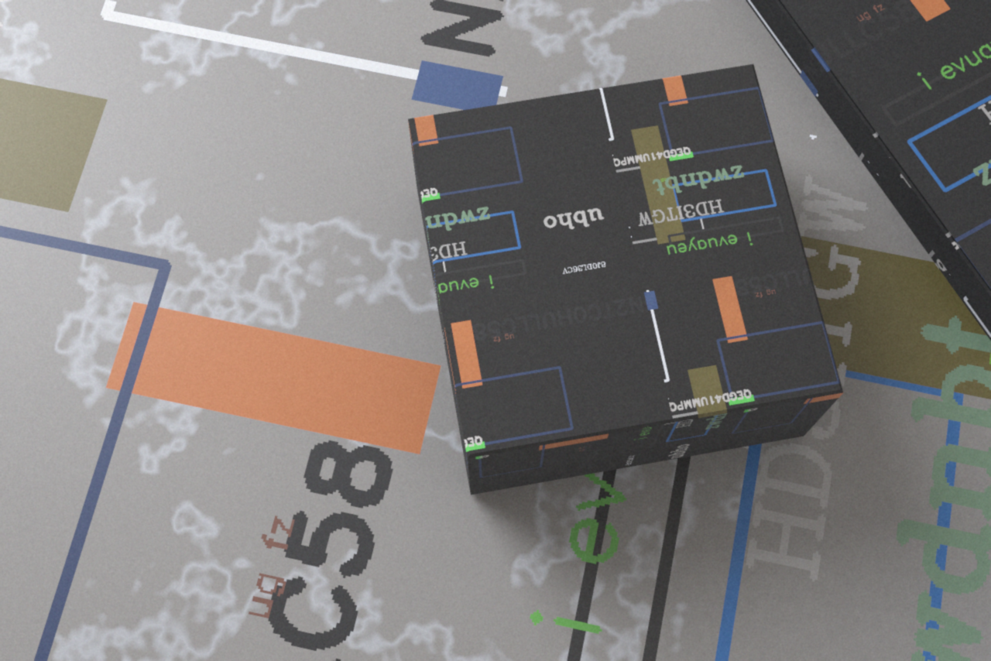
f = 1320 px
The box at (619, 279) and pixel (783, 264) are 0.045 meters apart.
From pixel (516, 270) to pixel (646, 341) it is 0.040 meters.
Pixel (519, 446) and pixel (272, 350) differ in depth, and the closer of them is pixel (519, 446).
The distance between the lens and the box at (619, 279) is 0.354 meters.
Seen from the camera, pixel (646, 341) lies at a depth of 0.349 meters.
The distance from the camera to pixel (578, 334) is 0.349 meters.
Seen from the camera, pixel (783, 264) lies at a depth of 0.356 meters.
